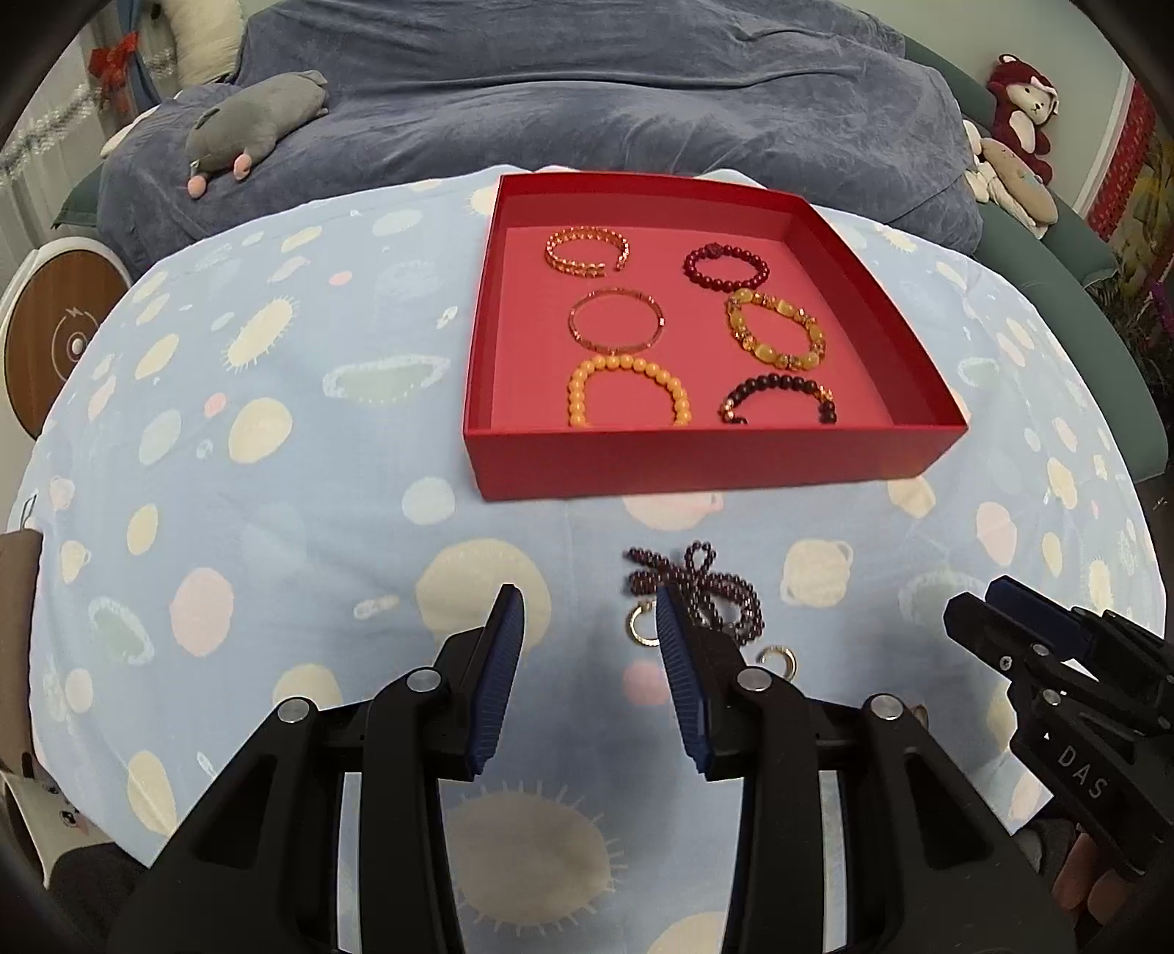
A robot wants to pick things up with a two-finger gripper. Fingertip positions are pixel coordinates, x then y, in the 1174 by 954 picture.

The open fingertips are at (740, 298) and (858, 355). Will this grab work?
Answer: No

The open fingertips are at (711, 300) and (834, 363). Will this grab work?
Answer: Yes

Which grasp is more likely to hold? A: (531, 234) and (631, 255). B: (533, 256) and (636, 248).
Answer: B

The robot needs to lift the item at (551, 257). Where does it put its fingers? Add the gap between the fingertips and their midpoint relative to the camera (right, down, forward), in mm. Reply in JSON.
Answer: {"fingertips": [[531, 250], [642, 256]], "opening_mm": 78, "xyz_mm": [-1, -158, 290]}

